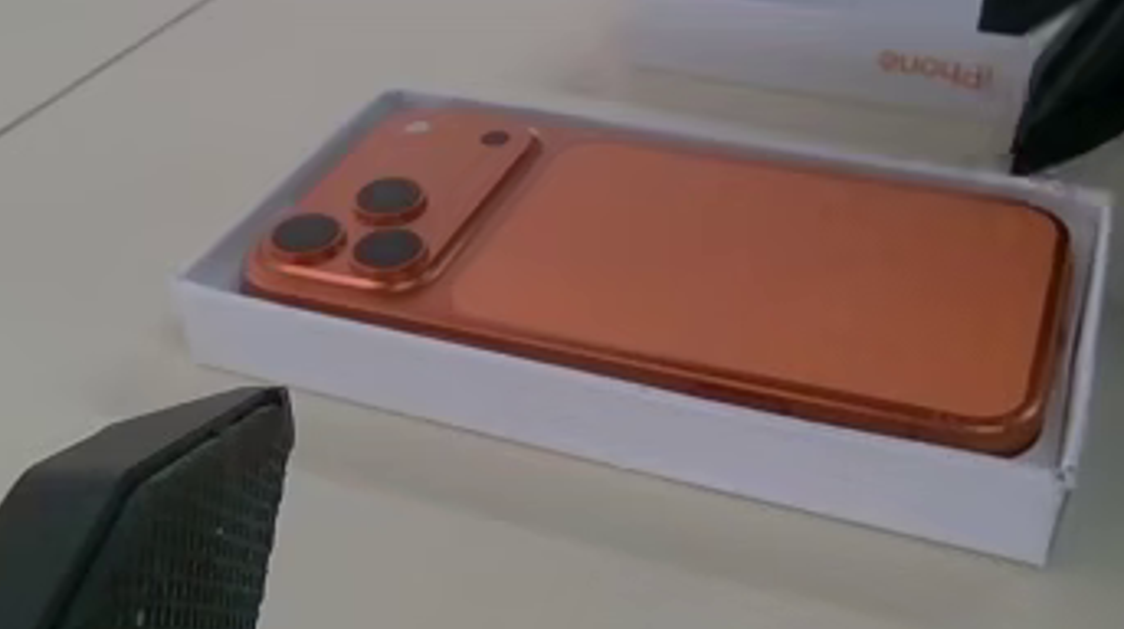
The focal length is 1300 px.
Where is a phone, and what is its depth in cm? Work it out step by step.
Location: (876, 303)
Opposite edges: (301, 195), (1055, 335)
Apparent size = √((1055 - 301)² + (335 - 195)²) = 767 px
Real size ≈ 15.4 cm
Distance from the camera = focal length × real size / apparent size = 1300 × 15.4 / 767 = 26.1 cm
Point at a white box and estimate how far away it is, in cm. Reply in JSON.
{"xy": [919, 489], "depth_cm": 21.1}
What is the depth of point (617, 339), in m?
0.23
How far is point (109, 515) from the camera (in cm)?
7.2
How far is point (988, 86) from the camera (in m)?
0.33
